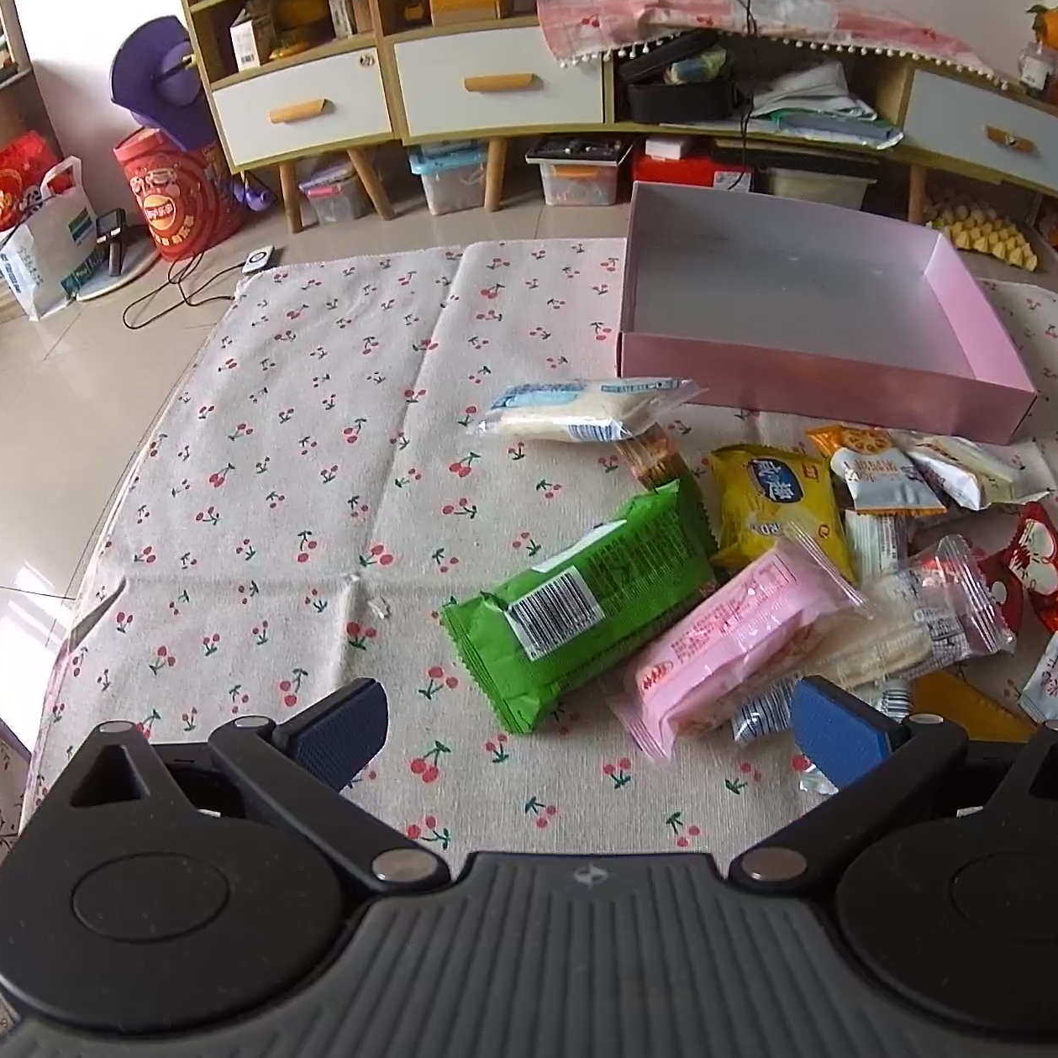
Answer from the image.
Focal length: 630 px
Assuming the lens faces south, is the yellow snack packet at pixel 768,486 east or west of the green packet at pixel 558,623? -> West.
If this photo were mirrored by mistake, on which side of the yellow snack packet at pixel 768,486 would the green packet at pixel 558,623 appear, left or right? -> Right.
